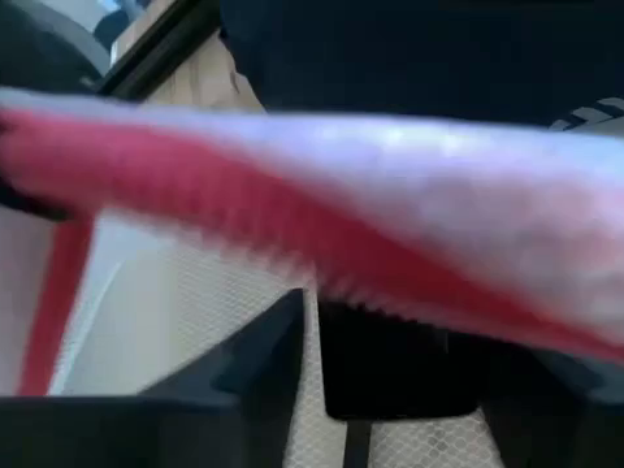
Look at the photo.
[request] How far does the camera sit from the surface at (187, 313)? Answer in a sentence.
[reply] The surface at (187, 313) lies at roughly 0.280 m from the camera.
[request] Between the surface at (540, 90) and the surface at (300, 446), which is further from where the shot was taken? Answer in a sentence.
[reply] Of the pair the surface at (300, 446) and the surface at (540, 90), the one farther out is the surface at (300, 446).
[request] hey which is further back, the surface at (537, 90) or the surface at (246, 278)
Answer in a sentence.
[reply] In terms of distance to the camera, between the surface at (537, 90) and the surface at (246, 278) the larger belongs to the surface at (246, 278).
